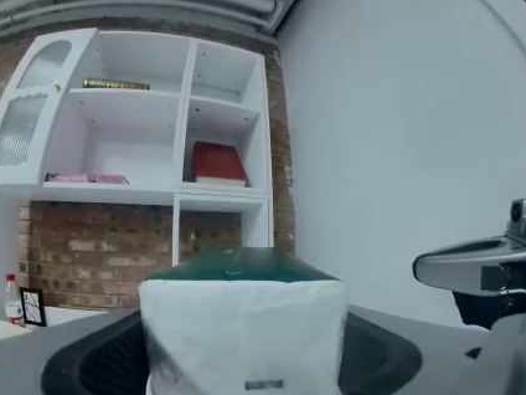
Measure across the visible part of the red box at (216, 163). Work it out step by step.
Physical size ≈ 19.2 cm
Edges: (191, 161), (244, 166)
Apparent size = sqrt((244 - 191)^2 + (166 - 161)^2) = 53 px
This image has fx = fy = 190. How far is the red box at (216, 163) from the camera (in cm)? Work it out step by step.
Distance = focal length * physical size / apparent size = 190 * 19.2 / 53 = 68.8 cm
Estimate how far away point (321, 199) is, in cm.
82.3
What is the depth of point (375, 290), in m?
0.555
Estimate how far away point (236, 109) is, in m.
0.613
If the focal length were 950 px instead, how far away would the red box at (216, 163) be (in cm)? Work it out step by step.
Distance = focal length * physical size / apparent size = 950 * 19.2 / 53 = 344.2 cm
